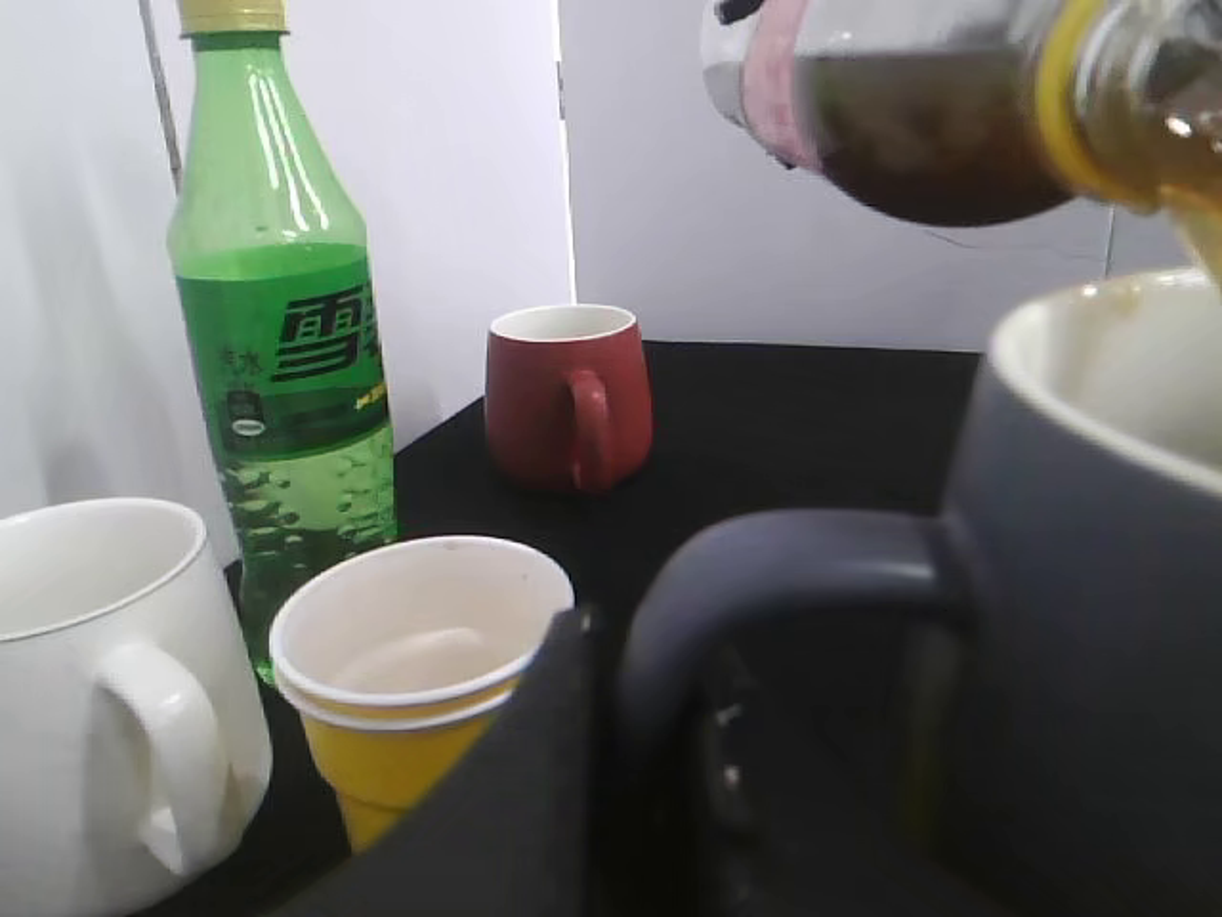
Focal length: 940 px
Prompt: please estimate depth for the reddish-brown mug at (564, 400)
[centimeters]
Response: Roughly 46.1 centimeters from the viewpoint.

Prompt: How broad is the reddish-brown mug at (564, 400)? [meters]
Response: Close to 0.087 meters.

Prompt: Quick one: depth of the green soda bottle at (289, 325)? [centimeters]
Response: Roughly 29.4 centimeters.

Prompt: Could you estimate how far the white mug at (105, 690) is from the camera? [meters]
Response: I'd say 0.241 meters.

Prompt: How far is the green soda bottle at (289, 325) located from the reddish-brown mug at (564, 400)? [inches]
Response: I get 7.3 inches.

